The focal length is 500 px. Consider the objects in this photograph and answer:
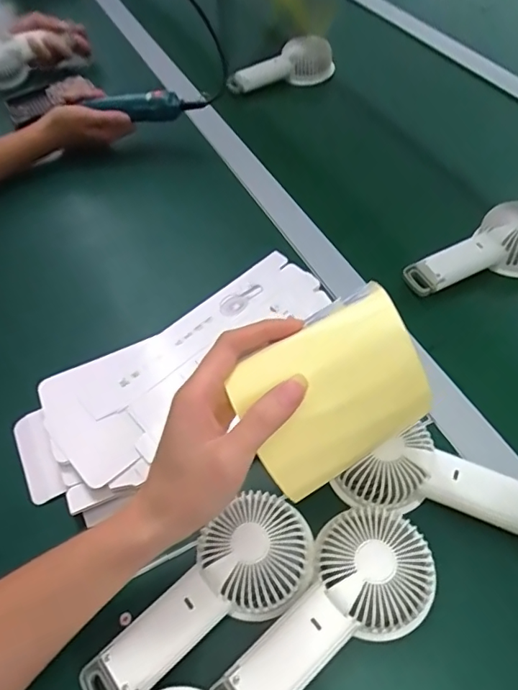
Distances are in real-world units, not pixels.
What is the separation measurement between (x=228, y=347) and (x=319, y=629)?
202mm

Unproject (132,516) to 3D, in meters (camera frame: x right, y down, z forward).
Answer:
(-0.078, 0.106, 0.308)

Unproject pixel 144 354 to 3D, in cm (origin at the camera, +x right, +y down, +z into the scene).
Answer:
(-11.0, 0.9, 47.8)

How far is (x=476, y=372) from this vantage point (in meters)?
0.466

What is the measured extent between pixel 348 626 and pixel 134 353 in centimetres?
29.4

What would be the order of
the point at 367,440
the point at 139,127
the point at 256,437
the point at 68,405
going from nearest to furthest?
the point at 256,437 → the point at 367,440 → the point at 68,405 → the point at 139,127

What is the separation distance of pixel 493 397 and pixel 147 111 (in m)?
0.559

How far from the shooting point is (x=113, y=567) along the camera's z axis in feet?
1.009

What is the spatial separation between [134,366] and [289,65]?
1.817ft

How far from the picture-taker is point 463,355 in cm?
47.7

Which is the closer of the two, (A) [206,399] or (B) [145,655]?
(A) [206,399]

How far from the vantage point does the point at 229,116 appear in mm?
775

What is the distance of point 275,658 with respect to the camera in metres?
0.331

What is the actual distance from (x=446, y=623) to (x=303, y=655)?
11.0cm

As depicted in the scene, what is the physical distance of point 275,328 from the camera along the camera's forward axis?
311 millimetres

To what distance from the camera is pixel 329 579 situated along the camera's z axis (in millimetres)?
351

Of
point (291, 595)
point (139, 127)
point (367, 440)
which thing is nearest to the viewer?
point (367, 440)

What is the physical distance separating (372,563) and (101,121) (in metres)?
0.649

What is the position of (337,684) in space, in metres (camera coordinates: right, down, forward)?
(0.054, 0.235, 0.344)

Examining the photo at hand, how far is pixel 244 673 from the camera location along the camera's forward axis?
1.083 ft

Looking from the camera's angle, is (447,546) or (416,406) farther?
(447,546)

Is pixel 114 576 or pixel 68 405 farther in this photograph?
pixel 68 405

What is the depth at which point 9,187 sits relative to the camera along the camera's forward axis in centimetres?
68.3
